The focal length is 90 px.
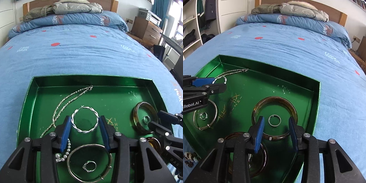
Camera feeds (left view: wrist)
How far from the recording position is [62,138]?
0.215 ft

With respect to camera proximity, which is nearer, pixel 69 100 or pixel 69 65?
pixel 69 100

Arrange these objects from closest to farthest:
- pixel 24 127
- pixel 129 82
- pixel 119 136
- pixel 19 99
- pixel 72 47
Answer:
1. pixel 119 136
2. pixel 24 127
3. pixel 19 99
4. pixel 129 82
5. pixel 72 47

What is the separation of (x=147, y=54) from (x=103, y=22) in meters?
0.70

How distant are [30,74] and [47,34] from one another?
43.2 cm

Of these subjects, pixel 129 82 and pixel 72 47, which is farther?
pixel 72 47

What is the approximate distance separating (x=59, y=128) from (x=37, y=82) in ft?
0.41

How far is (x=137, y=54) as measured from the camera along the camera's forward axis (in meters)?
0.40

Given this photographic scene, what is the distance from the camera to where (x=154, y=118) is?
0.517ft

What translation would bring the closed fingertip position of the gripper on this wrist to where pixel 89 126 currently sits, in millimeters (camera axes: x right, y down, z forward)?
(7, 20, 10)

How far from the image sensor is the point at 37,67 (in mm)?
211

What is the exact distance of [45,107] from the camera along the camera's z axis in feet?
0.48

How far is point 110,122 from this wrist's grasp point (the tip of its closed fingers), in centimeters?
5.0

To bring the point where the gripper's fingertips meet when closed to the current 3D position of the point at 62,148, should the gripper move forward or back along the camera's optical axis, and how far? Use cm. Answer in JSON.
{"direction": "back", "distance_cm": 6.8}

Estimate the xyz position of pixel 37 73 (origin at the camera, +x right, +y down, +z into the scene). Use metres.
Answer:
(-0.146, -0.051, 0.198)

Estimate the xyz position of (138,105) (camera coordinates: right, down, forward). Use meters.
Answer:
(0.101, 0.029, 0.163)

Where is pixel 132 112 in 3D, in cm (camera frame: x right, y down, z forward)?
(8.8, 4.4, 16.6)

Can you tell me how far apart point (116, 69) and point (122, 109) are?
0.14 m

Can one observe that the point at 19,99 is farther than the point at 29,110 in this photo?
Yes

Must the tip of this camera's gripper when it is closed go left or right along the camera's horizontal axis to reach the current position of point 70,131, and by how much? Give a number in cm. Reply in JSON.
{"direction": "left", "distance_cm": 2.4}

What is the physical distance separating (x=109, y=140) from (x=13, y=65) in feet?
1.22

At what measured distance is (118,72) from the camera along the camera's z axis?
0.814ft

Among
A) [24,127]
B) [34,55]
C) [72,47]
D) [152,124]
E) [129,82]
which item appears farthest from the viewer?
[72,47]

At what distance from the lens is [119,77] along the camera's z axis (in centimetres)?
18.1

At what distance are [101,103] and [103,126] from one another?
0.08 m

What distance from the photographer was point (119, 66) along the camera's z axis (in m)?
0.27

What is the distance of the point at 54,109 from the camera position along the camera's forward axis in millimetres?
147
